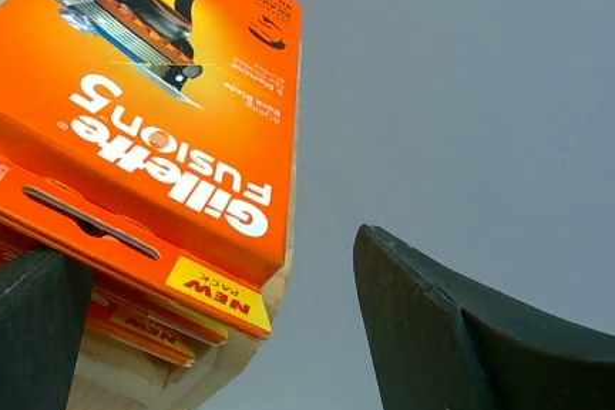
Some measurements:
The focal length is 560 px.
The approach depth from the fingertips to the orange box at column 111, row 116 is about 2.2 centimetres.
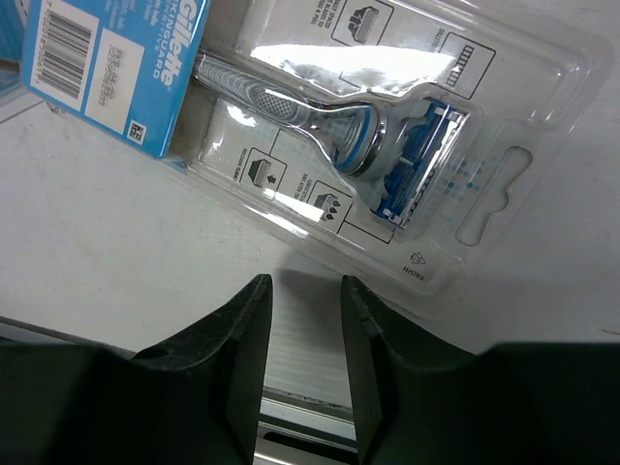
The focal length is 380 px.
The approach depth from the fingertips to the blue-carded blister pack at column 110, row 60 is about 5.2 centimetres.
